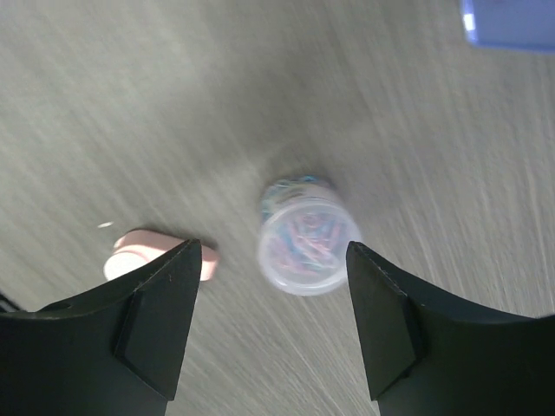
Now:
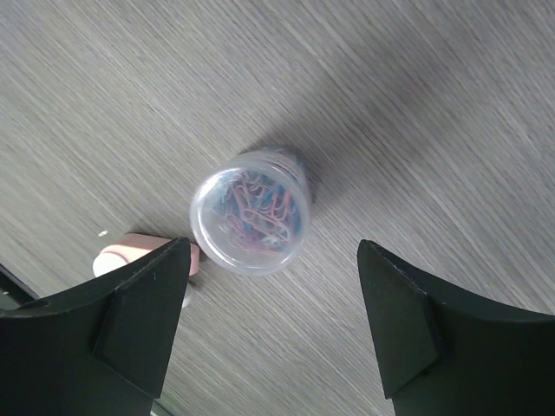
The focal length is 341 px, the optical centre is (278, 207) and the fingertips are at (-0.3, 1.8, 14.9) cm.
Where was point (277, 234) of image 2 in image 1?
[320, 260]
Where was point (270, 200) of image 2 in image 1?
[322, 232]
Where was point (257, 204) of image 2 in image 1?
[310, 234]
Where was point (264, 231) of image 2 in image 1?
[311, 256]
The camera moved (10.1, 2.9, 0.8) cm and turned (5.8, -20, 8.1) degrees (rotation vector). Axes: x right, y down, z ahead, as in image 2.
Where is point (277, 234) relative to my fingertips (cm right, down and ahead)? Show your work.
Same point in image 1: (320, 260)
Lens distortion: small
With the camera's turn undone = (320, 260) rotated by (-5.8, 20, -8.1) degrees = (465, 288)
Shift in x = 465 - 277 = 188 px
Pixels from centre = 465 - 278 = 187 px
Depth = (focal length × move right - pixels from centre × move ahead) / shift = (341 × 10.1 - 187 × 0.8) / 188 = (3444.1 - 149.6) / 188 = 3294.5 / 188 = 17.5 cm
Right of the camera = (x - centre x) × depth / focal length = (277 - 278) × 17.5 / 341 = -0.1 cm
Down from the camera = (y - centre y) × depth / focal length = (234 - 207) × 17.5 / 341 = 1.4 cm
Offset = (right, down, depth) - fingertips = (-0.1, 1.4, 17.5) - (-0.3, 1.8, 14.9) = (0.2, -0.4, 2.6) cm
Between the fingers? no
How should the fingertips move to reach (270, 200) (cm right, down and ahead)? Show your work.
Same point in image 1: (322, 232)
Lens distortion: small
With the camera's turn undone = (322, 232) rotated by (-5.8, 20, -8.1) degrees = (462, 256)
Shift in x = 462 - 270 = 192 px
Pixels from centre = 462 - 278 = 184 px
Depth = (focal length × move right - pixels from centre × move ahead) / shift = (341 × 10.1 - 184 × 0.8) / 192 = (3444.1 - 147.2) / 192 = 3296.9 / 192 = 17.2 cm
Right of the camera = (x - centre x) × depth / focal length = (270 - 278) × 17.2 / 341 = -0.4 cm
Down from the camera = (y - centre y) × depth / focal length = (200 - 207) × 17.2 / 341 = -0.4 cm
Offset = (right, down, depth) - fingertips = (-0.4, -0.4, 17.2) - (-0.3, 1.8, 14.9) = (-0.1, -2.2, 2.3) cm
Between the fingers? no
